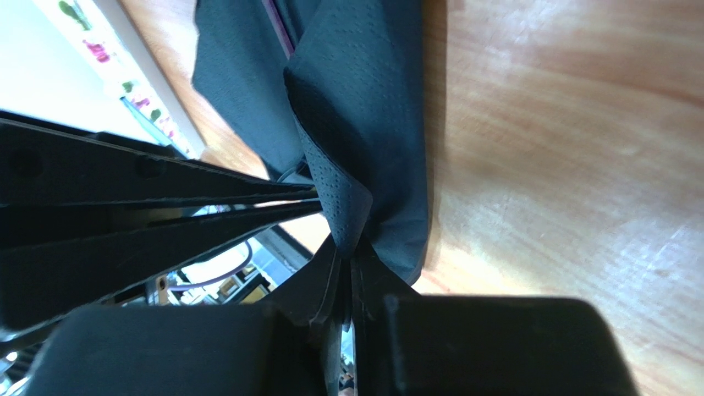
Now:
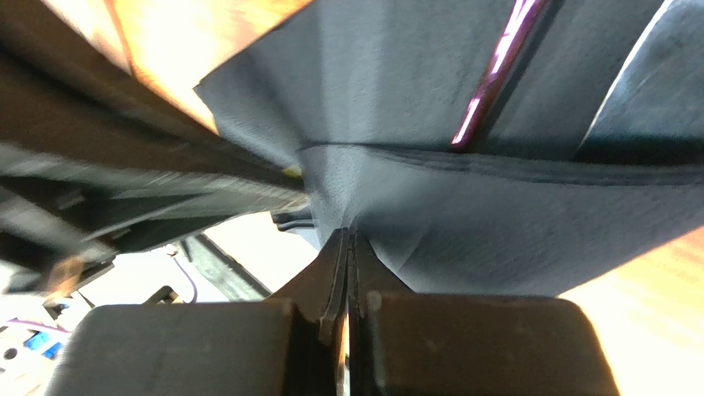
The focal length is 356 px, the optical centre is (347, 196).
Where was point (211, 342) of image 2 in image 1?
on the gripper
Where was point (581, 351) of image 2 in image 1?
on the gripper
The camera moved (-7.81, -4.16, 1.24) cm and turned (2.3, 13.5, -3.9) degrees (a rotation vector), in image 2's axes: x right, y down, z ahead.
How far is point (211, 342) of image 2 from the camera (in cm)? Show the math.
In image 1: it moves with the camera, so can't triangulate
Depth ≈ 3.1 cm
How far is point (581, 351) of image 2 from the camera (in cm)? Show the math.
In image 1: it moves with the camera, so can't triangulate
Depth ≈ 3.0 cm
